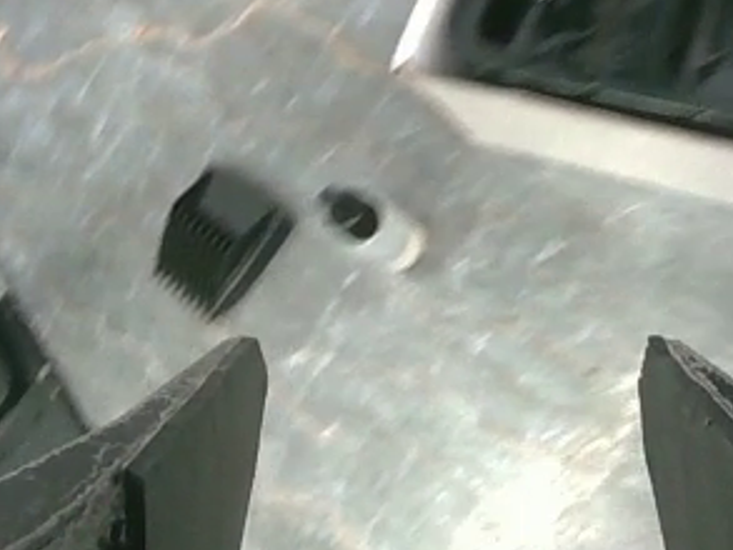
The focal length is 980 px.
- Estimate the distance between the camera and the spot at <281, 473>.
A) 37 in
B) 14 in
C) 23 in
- B
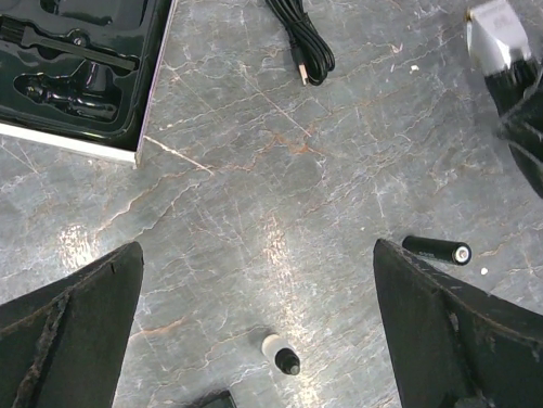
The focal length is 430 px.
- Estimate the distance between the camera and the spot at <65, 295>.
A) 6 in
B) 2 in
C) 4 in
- C
